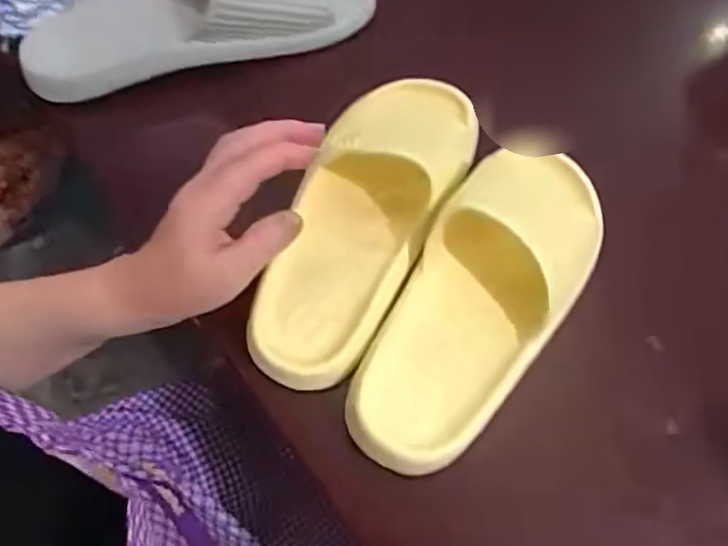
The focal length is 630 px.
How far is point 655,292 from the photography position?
49.6 centimetres

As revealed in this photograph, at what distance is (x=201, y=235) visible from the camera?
35.8 cm

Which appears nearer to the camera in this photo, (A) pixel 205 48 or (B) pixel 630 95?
(A) pixel 205 48

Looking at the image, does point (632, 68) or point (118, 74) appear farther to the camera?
point (632, 68)

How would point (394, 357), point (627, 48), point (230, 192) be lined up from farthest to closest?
point (627, 48) → point (394, 357) → point (230, 192)

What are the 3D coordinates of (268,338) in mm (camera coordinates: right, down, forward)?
(-61, 42, 405)

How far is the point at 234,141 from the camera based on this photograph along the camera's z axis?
35.9 cm

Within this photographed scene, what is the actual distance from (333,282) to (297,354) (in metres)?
0.059

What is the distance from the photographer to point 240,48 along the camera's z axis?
0.509 metres

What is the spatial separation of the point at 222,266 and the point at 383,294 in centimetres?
11.5

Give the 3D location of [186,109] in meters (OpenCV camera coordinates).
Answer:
(-0.141, -0.129, 0.502)

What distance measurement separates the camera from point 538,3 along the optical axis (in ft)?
2.210

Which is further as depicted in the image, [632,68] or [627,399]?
[632,68]

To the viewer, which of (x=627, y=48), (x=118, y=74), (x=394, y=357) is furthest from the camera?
(x=627, y=48)

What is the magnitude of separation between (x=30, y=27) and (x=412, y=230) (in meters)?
0.379

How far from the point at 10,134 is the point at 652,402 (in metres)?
0.808

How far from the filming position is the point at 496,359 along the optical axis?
1.319 ft

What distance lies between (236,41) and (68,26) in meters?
0.153

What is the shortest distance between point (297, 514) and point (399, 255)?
301 millimetres

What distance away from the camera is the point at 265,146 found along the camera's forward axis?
352 mm

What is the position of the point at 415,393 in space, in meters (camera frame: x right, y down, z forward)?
(0.031, 0.074, 0.388)

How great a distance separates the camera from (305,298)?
1.393ft

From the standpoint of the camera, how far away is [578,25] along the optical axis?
2.335 feet
